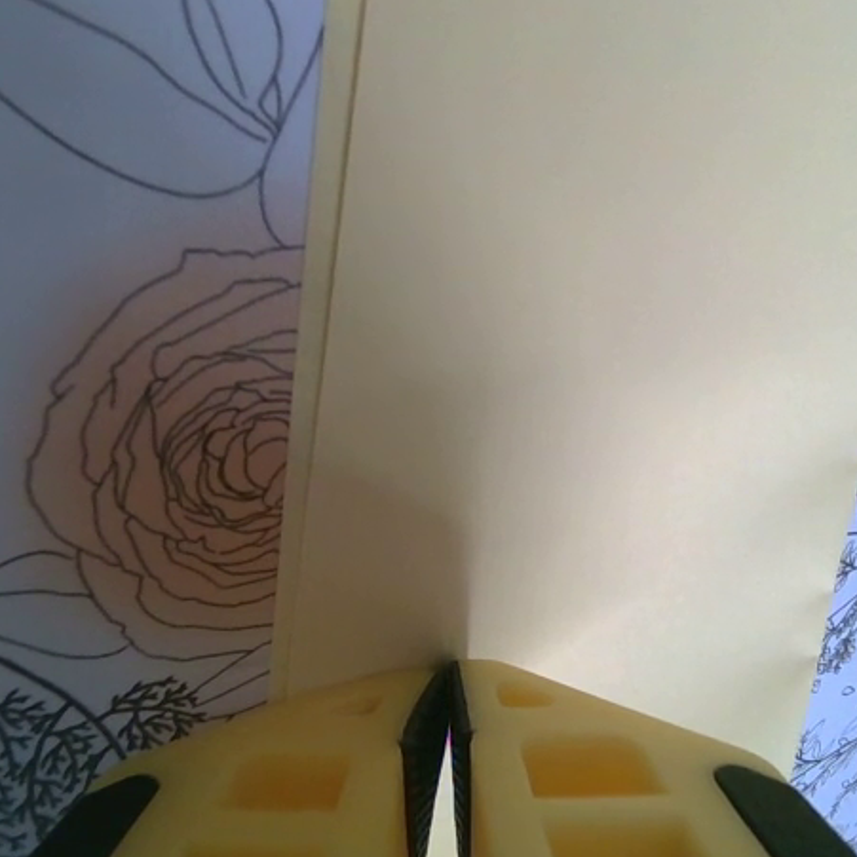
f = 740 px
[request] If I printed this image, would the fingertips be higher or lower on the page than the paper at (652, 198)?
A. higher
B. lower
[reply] B
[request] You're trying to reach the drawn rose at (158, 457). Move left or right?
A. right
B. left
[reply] B
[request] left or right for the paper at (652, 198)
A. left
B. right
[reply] B
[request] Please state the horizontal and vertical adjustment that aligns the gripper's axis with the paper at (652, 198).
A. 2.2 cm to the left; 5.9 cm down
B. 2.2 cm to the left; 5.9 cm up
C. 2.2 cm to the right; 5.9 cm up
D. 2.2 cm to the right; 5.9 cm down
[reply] C
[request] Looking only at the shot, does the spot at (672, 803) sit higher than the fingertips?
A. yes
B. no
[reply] B
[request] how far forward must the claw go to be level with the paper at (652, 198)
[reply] 0.9 cm
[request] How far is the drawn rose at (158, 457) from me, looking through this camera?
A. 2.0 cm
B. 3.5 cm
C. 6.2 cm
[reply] C
